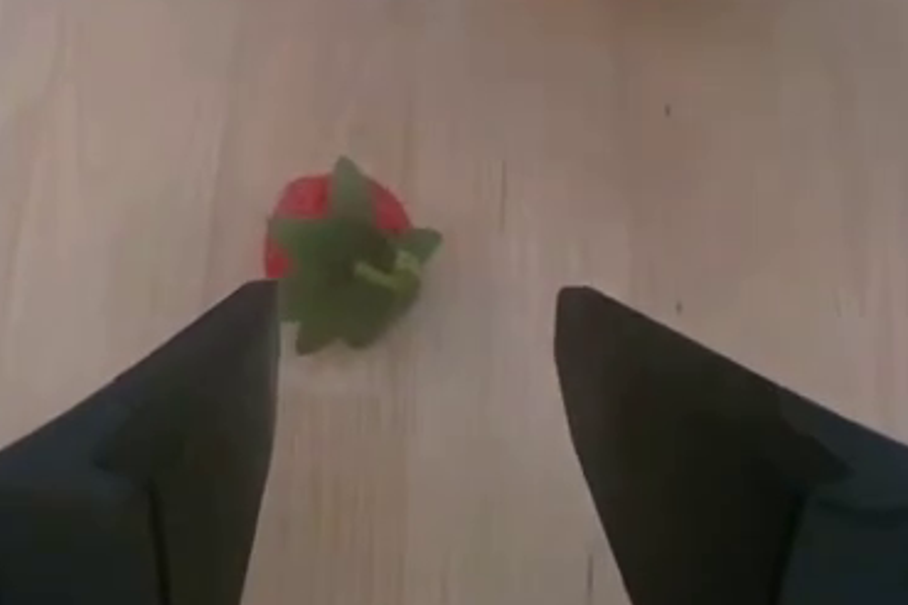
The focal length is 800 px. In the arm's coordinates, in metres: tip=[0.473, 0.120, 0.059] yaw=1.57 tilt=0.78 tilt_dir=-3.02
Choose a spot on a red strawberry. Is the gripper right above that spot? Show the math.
Red strawberry: at (350, 249)
Going straight down, the gripper lands at: (431, 419)
Error right in the picture ~ -0.014 m
Error up in the picture ~ 0.027 m
Picture right, in the arm's axes = (cos(yaw), sin(yaw)) = (cos(1.57), sin(1.57)) = (0.001, 1.000)
Picture up, in the arm's axes = (-sin(yaw), cos(yaw)) = (-1.000, 0.001)
Move = error right * picture right + error up * picture up = -0.014 * (0.001, 1.000) + 0.027 * (-1.000, 0.001) = (-0.027, -0.014) m
Goal = tip + move = (0.473, 0.120) + (-0.027, -0.014) = (0.446, 0.106) m
Length of the move = sqrt((-0.027)**2 + (-0.014)**2) = 0.030 m
Lined up (within 0.02 m)? 0.030 >= 0.02, so no
